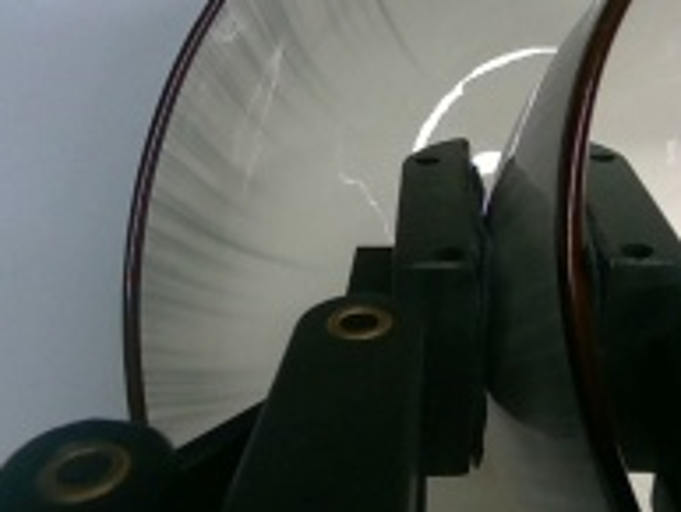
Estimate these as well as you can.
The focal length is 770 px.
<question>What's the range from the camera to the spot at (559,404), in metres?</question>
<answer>0.07 metres</answer>
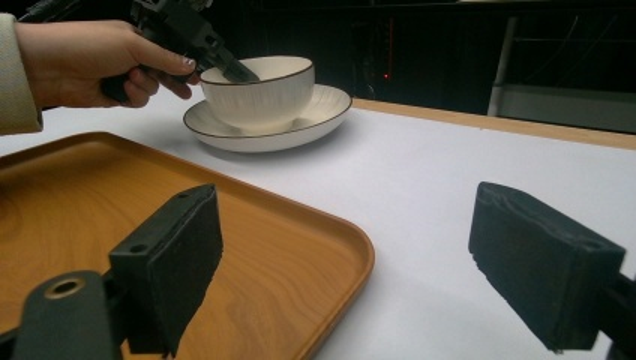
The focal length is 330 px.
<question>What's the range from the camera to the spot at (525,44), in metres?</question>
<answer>1.46 metres</answer>
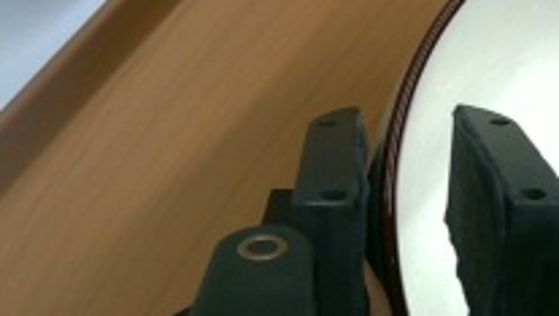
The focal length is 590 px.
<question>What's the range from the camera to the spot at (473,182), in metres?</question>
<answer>0.09 metres</answer>
